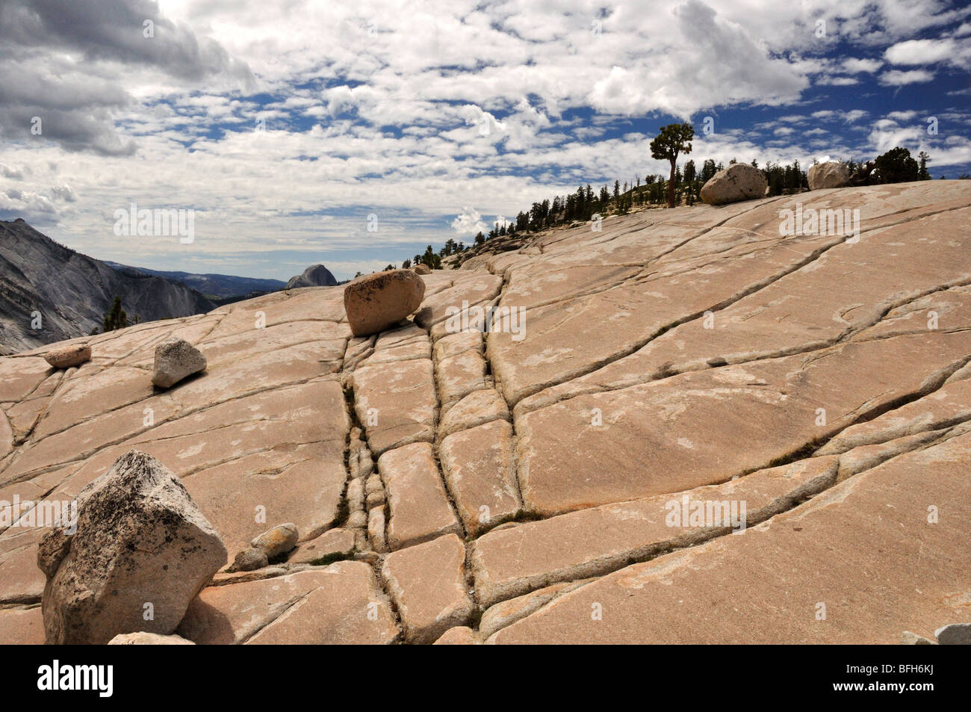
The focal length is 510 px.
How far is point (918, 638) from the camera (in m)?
4.281
